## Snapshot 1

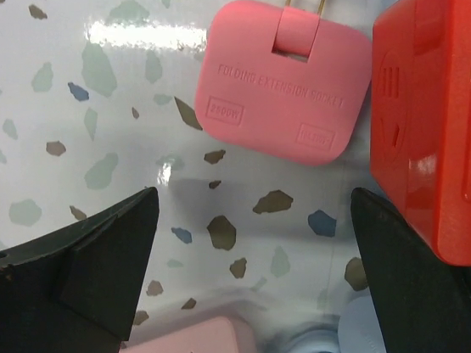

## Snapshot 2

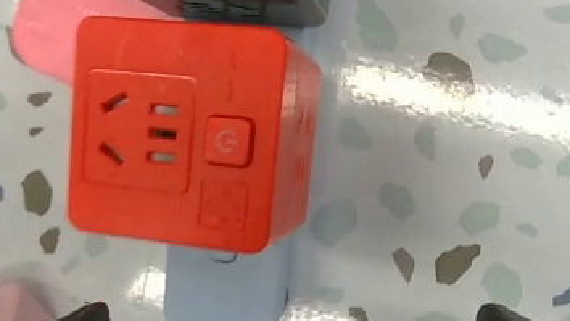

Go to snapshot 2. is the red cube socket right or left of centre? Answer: left
